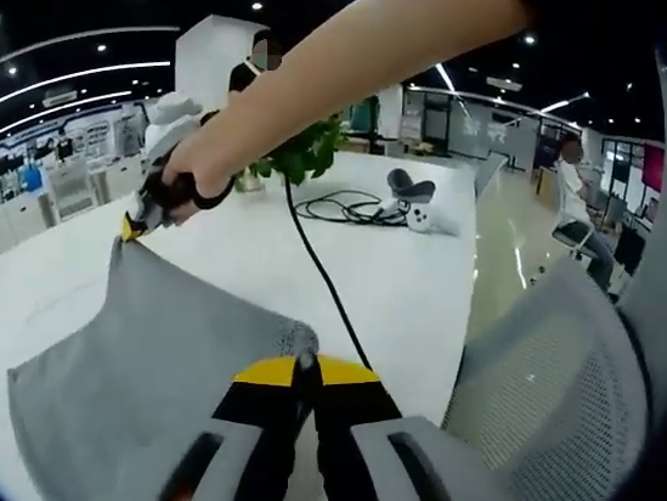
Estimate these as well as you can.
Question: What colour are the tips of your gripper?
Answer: The tips of the gripper are yellow.

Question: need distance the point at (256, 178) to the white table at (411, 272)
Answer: Around 24.2 inches, point to point.

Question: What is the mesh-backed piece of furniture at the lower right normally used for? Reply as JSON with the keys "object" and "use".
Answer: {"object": "chair", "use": "sitting on"}

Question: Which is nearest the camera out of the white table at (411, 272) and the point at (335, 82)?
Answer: Closer: the point at (335, 82)

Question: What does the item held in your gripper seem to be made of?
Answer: It seems to be made of soft fabric, like a towel or cloth.

